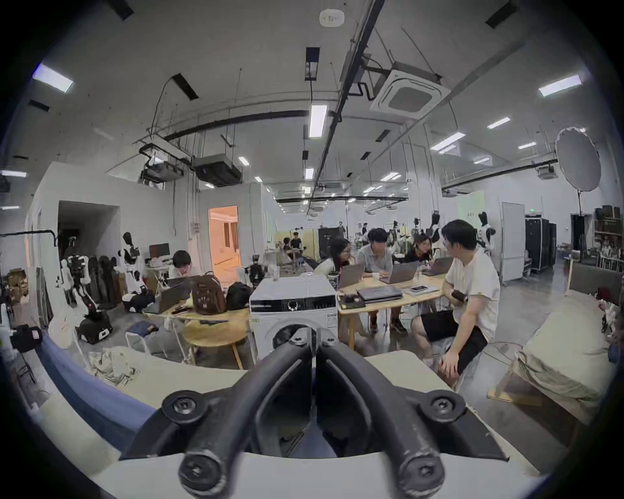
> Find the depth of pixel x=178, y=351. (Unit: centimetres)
171.7 centimetres
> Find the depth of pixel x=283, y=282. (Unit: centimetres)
154.5 centimetres
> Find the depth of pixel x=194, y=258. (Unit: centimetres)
528.7 centimetres
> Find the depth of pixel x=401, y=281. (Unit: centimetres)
158.9 centimetres
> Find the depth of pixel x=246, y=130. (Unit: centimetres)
539.5 centimetres
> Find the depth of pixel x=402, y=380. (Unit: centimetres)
64.7 centimetres
